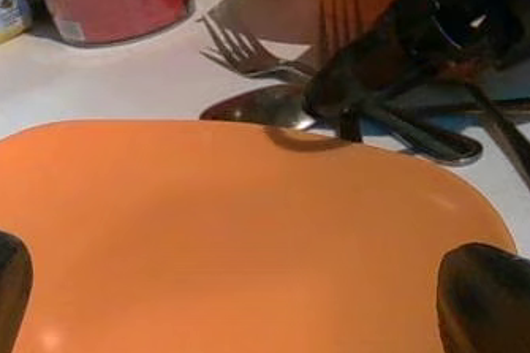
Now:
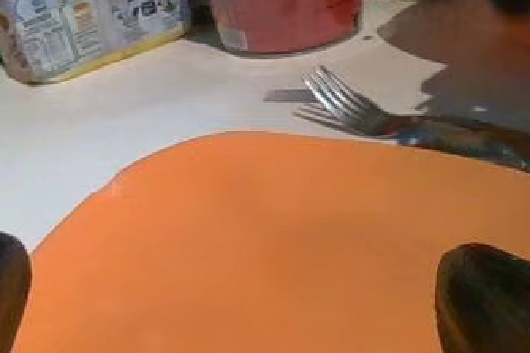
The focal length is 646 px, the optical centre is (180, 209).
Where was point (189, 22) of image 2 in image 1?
[28, 18]
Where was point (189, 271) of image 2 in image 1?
hidden
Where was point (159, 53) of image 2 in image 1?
[0, 50]
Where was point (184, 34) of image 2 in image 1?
[25, 29]
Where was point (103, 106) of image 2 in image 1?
out of view
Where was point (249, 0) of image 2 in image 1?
out of view
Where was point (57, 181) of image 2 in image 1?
out of view
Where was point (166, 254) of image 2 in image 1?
out of view
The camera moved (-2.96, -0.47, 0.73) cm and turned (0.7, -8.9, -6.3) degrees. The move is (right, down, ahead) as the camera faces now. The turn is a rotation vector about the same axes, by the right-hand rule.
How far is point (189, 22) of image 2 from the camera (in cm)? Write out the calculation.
In image 1: (28, 18)
Lens distortion: small
Corrected for the turn = (28, 18) rotated by (-0.7, 8.9, 6.3) degrees = (152, 21)
Disparity in x = 152 - 189 = -37 px
Pixels from centre = 152 - 180 = -28 px
Depth = (focal length * move right - pixels from centre * move ahead) / disparity = (646 * (-2.96) - (-28) * 0.73) / (-37) = (-1912.16 - (-20.44)) / (-37) = -1891.72 / (-37) = 51.1 cm
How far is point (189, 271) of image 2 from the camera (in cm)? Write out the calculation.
In image 1: hidden, so can't triangulate
Estimated depth ≈ 23.8 cm
